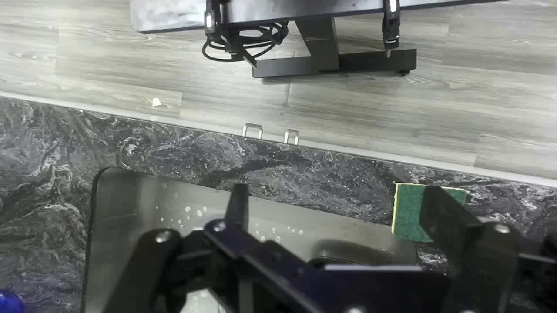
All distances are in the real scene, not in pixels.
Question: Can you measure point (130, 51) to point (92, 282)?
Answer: Estimated: 4.2 feet.

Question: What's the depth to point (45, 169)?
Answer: Approximately 1.8 feet.

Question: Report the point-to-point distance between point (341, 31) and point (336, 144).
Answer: 1.5 feet or so.

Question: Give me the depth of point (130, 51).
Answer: Close to 5.1 feet.

